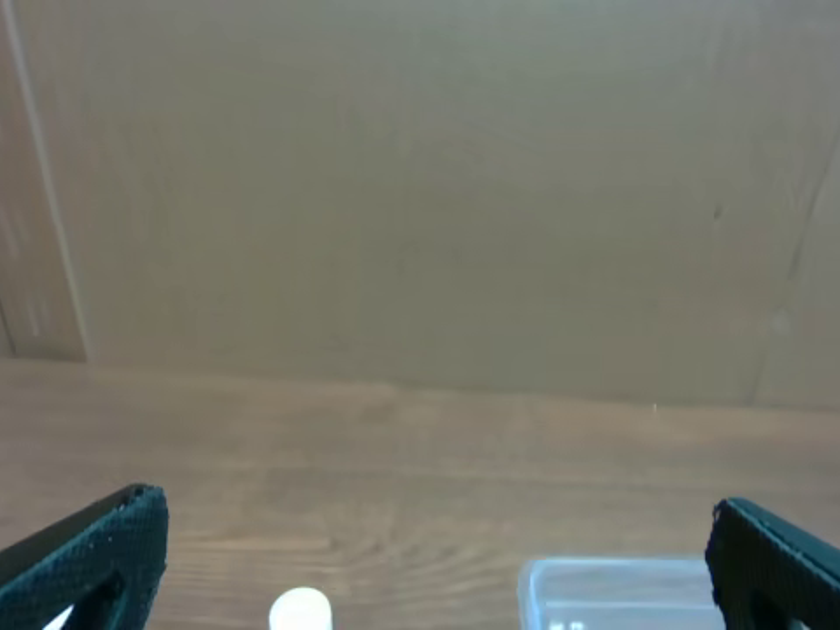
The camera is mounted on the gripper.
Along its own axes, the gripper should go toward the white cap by 2 in to the left and 7 in down.
